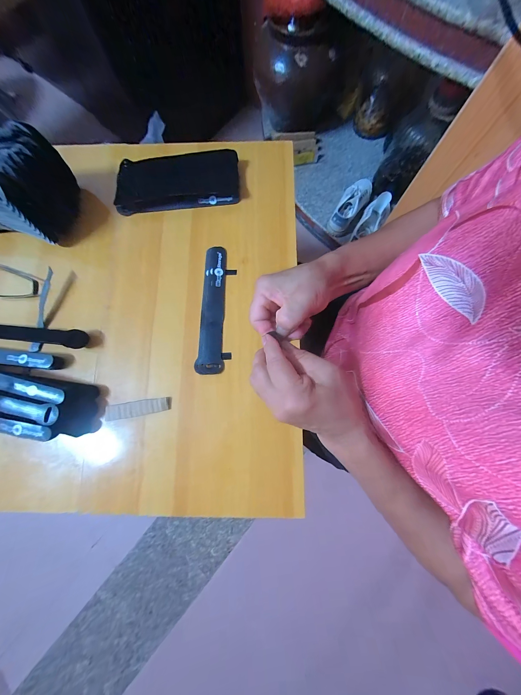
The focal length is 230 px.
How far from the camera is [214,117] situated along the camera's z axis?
93.0 centimetres

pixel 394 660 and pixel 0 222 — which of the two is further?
pixel 394 660

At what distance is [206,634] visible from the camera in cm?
103.0

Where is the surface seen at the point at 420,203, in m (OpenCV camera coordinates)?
(0.358, -0.322, 0.514)

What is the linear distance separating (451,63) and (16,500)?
90.1 centimetres

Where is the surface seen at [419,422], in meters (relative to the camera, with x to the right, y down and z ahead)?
(0.119, 0.056, 0.172)

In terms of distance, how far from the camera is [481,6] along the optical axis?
317mm

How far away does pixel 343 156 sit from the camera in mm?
879

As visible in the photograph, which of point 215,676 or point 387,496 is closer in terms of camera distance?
point 387,496

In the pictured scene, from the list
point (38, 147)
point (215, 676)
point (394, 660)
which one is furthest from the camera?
point (215, 676)

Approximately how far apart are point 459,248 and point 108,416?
428 millimetres

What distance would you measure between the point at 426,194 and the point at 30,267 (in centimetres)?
82.9

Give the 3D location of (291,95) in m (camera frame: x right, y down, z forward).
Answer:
(0.108, -0.890, 0.813)

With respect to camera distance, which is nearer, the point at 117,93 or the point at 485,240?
the point at 485,240

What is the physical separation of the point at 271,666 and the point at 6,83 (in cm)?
280.3

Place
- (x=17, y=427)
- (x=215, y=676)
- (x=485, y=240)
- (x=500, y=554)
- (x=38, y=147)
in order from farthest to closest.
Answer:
(x=215, y=676) → (x=38, y=147) → (x=17, y=427) → (x=485, y=240) → (x=500, y=554)

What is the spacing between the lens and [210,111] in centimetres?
90.8

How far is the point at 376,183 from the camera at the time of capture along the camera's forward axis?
808 mm

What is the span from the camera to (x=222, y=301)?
349 mm

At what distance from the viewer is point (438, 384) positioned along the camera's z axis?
0.168 meters

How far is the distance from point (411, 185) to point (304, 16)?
59.5 centimetres

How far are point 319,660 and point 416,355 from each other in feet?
4.560

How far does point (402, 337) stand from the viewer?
0.201 meters
